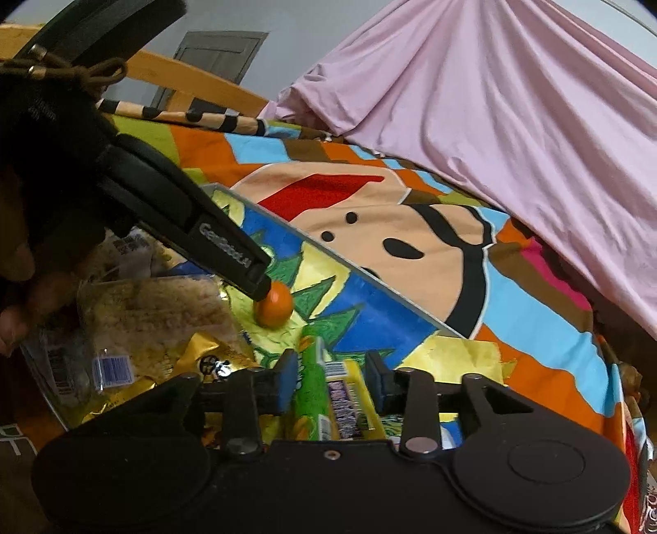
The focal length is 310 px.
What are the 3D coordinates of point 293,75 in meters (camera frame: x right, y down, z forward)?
(-0.151, -0.812, 0.993)

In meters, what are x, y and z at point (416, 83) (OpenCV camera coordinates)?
(0.210, -0.501, 0.631)

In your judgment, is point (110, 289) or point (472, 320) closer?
point (110, 289)

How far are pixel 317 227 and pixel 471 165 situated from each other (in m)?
0.341

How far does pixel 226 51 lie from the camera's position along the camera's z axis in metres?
1.189

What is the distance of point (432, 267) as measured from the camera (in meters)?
0.325

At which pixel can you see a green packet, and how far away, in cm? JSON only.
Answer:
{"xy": [312, 394], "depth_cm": 15.7}

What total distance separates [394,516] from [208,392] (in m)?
0.064

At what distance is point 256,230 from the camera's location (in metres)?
0.301

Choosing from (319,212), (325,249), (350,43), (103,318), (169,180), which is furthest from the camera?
(350,43)

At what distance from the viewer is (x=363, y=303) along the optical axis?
0.929ft

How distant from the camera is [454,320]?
29.8cm

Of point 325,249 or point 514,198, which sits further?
point 514,198

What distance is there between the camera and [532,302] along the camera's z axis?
32.0 centimetres

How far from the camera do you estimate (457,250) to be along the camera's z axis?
0.344m

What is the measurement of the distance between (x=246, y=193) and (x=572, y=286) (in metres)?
0.477

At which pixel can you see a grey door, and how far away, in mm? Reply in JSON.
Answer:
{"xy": [221, 57], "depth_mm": 1206}

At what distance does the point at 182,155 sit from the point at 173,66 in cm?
27.5

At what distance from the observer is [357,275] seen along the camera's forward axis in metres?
0.292
